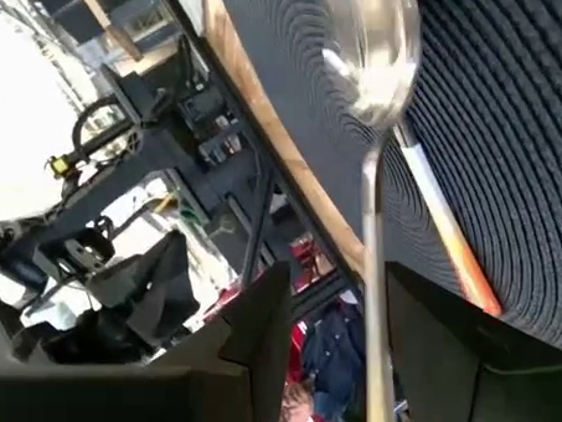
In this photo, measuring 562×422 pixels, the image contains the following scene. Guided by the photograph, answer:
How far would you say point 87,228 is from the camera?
1.913 ft

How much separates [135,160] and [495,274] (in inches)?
21.25

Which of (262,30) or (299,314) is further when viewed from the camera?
(299,314)

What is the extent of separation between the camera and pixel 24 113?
2853 millimetres

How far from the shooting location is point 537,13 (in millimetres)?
75

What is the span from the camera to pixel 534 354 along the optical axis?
58 mm

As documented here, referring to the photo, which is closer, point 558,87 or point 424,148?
point 558,87

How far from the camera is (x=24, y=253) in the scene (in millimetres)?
547

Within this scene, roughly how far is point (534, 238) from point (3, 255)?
24.03 inches

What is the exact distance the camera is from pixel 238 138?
0.623 metres

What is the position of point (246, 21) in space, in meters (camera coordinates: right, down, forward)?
(-0.024, -0.131, 0.281)

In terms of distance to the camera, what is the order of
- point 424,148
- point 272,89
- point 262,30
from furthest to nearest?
point 272,89
point 262,30
point 424,148

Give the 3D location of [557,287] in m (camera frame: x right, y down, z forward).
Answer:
(0.082, 0.023, 0.115)

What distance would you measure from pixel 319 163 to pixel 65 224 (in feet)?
1.371

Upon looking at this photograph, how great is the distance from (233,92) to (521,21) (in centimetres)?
48.3

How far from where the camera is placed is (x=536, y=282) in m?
0.124

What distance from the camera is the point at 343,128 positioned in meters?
0.215
